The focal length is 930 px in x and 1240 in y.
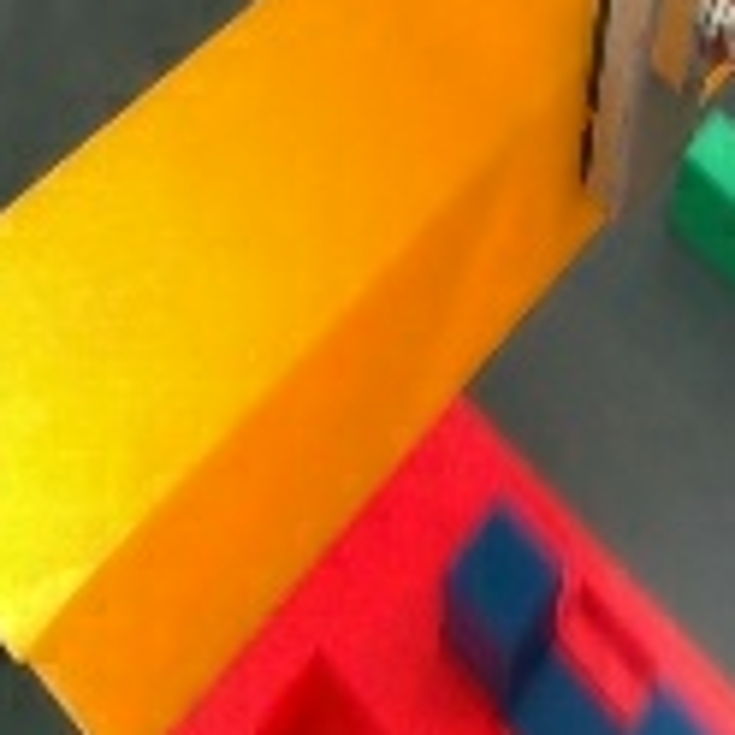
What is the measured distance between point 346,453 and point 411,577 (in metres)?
0.251

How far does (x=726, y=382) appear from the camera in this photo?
0.454m

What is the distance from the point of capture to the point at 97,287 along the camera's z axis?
4.61 inches

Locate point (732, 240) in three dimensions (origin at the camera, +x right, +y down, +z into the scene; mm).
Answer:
(189, -49, 463)

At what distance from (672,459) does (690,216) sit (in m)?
0.104

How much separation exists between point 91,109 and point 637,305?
278 millimetres

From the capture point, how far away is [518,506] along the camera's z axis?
38.1 cm

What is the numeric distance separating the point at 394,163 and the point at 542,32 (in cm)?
2.8

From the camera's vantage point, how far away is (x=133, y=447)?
10.9cm

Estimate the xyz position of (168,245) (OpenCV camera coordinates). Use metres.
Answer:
(-0.025, -0.012, 0.119)

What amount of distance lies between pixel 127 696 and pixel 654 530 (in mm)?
350

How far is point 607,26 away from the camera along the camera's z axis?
122 millimetres

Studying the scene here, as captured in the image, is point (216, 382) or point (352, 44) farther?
point (352, 44)

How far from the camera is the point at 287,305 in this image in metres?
0.115

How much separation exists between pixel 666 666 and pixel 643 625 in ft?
0.047

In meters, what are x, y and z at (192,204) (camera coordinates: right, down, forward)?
(-0.022, -0.016, 0.121)

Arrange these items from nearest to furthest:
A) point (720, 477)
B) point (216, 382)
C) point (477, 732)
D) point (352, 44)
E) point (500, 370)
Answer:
point (216, 382) < point (352, 44) < point (477, 732) < point (720, 477) < point (500, 370)

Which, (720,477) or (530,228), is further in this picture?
(720,477)

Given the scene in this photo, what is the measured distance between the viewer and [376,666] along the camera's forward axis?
0.362 m

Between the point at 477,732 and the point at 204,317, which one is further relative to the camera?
the point at 477,732

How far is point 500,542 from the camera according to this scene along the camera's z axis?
12.56 inches

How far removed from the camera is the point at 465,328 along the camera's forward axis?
0.138m

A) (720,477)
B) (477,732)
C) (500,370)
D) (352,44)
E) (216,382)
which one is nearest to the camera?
(216,382)
